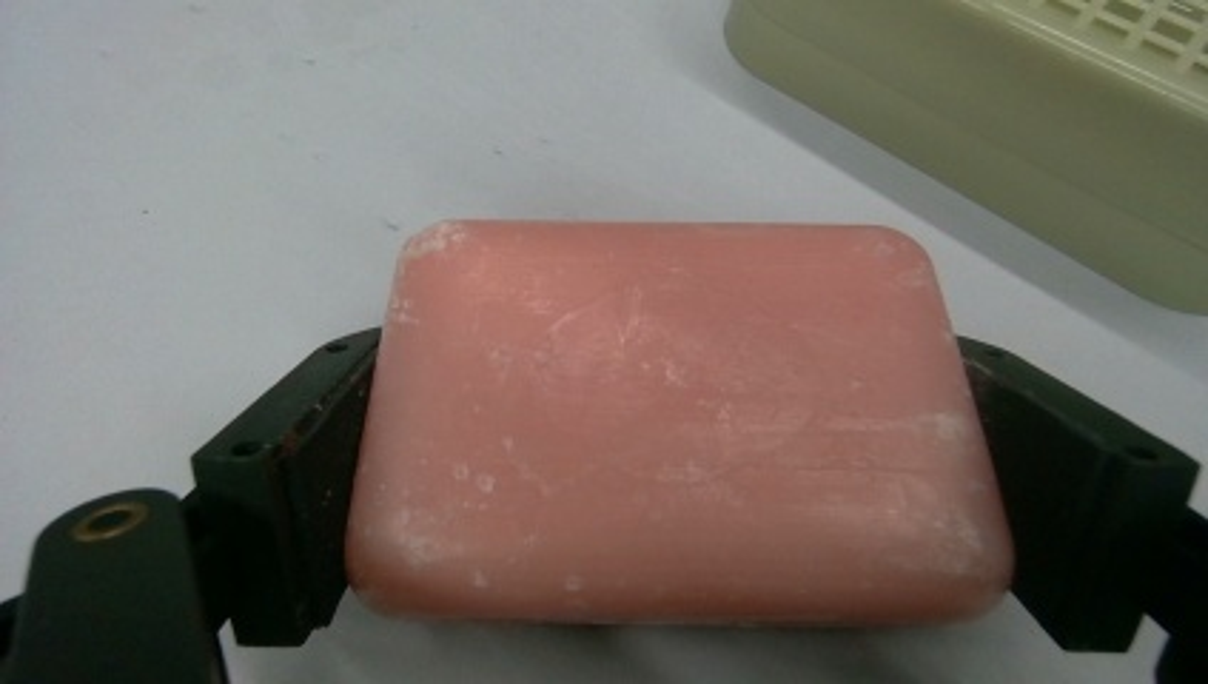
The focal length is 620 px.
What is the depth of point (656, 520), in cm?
6.4
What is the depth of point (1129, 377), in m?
0.11
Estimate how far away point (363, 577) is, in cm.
6.5
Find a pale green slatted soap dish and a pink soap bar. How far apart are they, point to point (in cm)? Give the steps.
Pale green slatted soap dish: pixel (1032, 98), depth ≈ 10.5 cm
Pink soap bar: pixel (673, 446), depth ≈ 6.8 cm
Offset across the image ≈ 8.4 cm
Depth offset = 10.5 − 6.8 = 3.7 cm
Distance = √(offset across the image² + depth offset²) = √(8.4² + 3.7²) = 9.2 cm
